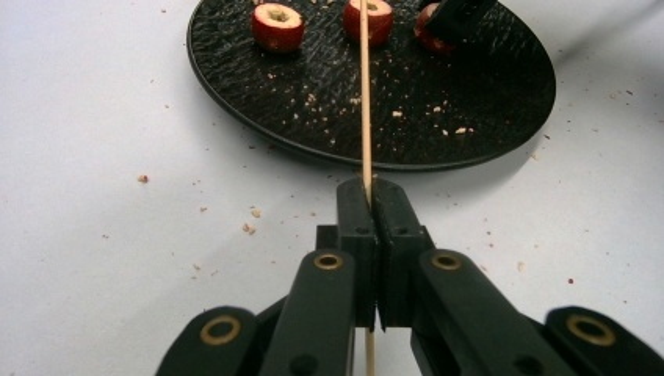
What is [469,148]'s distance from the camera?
0.153 m

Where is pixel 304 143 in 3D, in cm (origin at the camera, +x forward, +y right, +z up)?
(14.2, -1.2, 1.9)

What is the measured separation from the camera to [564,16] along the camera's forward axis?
11.16 inches

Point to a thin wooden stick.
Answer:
[364, 94]

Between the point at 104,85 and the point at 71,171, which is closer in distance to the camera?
the point at 71,171

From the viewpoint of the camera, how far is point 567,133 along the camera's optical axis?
197 mm

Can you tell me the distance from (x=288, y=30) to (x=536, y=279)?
0.558 ft

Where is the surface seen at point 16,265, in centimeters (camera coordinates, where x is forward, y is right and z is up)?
(12.5, -11.7, -2.9)

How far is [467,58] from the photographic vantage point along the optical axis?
0.212 meters

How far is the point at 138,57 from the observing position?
0.200 metres

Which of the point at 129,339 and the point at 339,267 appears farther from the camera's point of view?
the point at 129,339

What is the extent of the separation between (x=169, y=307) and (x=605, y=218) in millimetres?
197

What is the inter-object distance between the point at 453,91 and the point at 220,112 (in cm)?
13.0

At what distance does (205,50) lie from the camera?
6.86 inches

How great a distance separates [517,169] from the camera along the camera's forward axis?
0.176 metres

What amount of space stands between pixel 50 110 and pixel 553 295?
24.8 centimetres

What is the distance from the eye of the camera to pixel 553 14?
0.283m

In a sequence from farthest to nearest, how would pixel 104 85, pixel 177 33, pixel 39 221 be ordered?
pixel 177 33 > pixel 104 85 > pixel 39 221
